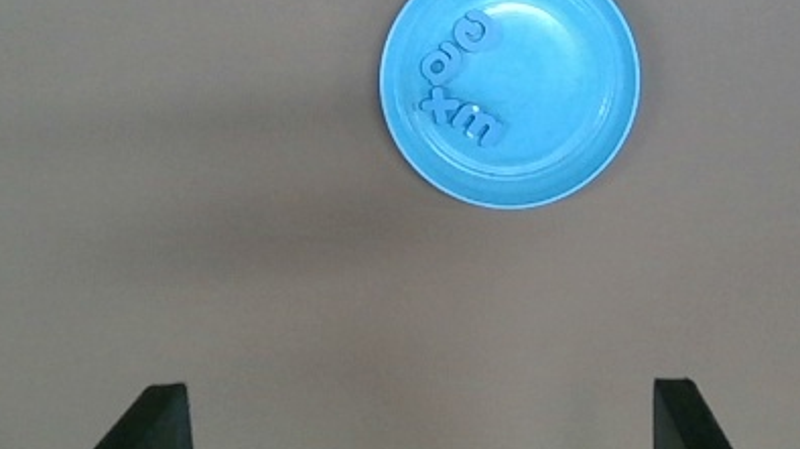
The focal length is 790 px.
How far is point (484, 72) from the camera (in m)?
0.615
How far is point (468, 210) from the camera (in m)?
0.641
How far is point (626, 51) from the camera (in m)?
0.598
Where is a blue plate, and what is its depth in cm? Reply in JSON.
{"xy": [512, 66], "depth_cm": 61.5}
